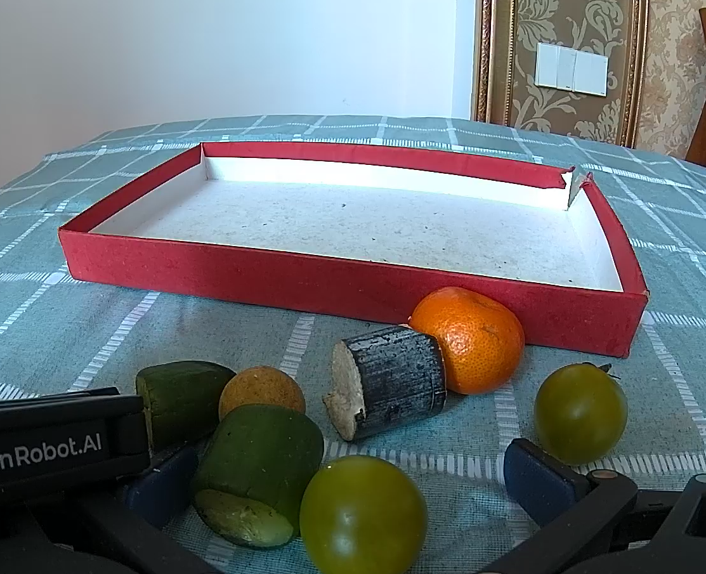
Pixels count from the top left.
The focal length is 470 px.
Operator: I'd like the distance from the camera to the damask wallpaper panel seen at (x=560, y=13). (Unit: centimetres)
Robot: Around 73.5 centimetres.
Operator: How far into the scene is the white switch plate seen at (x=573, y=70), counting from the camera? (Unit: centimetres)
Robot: It's 79.3 centimetres away.
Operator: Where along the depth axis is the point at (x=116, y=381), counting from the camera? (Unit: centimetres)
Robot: Roughly 18.1 centimetres from the viewpoint.
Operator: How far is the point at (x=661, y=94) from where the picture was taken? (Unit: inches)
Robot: Its depth is about 34.7 inches.
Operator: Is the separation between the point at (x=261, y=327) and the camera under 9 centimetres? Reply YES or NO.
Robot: NO
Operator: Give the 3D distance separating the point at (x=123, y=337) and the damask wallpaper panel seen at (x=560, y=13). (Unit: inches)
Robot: approx 35.9 inches
